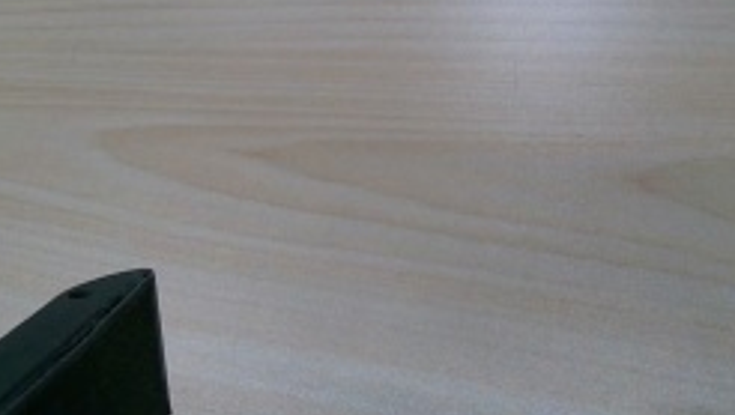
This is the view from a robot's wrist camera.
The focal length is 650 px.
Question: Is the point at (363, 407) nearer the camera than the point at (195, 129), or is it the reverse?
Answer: The point at (363, 407)

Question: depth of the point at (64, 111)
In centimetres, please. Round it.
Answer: 20 cm

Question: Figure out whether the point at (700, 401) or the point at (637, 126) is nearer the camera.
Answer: The point at (700, 401)

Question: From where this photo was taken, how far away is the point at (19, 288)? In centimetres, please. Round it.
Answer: 16 cm

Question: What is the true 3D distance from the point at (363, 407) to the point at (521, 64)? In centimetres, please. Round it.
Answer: 10 cm

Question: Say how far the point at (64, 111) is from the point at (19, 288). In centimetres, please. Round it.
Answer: 6 cm

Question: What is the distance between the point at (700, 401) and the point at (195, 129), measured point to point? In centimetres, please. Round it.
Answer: 14 cm

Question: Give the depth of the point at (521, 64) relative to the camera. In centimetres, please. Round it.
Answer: 17 cm

